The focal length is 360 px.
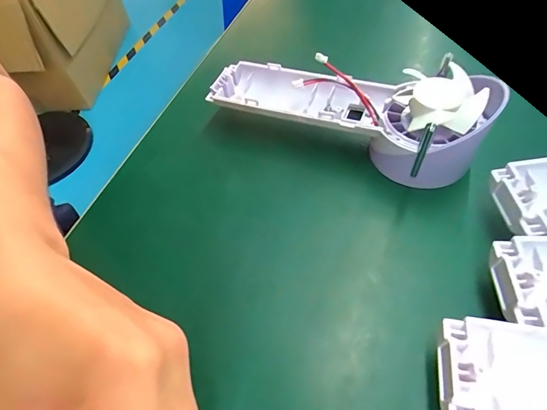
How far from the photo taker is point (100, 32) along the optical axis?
1.397m

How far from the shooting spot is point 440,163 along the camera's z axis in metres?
0.203

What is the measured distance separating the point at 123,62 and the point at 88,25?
8.95 inches

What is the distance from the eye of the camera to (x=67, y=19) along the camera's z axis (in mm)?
1294

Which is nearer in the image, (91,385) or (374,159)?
(91,385)

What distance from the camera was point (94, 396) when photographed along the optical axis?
10.4 centimetres

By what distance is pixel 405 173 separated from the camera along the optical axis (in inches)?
8.49

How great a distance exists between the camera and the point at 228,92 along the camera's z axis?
24.8 cm

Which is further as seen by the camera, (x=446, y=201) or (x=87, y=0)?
(x=87, y=0)

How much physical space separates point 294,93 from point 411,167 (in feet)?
0.295

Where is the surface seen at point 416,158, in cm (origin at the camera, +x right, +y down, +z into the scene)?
(8.1, -2.6, 20.3)

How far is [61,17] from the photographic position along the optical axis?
49.83 inches

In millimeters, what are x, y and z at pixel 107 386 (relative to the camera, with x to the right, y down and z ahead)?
(-49, 53, 104)

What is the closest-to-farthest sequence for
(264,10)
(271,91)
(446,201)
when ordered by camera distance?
(446,201), (271,91), (264,10)

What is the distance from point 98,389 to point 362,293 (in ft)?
0.423

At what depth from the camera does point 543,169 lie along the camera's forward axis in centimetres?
19.2

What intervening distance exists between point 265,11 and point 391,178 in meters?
0.467

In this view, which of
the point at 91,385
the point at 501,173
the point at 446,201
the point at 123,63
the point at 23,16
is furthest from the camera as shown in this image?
the point at 123,63

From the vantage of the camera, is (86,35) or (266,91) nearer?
(266,91)

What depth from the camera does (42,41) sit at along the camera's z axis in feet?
3.693

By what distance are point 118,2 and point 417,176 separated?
1.644m

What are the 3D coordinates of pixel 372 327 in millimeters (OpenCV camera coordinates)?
(48, 60, 175)

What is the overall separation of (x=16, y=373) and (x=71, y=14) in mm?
1553
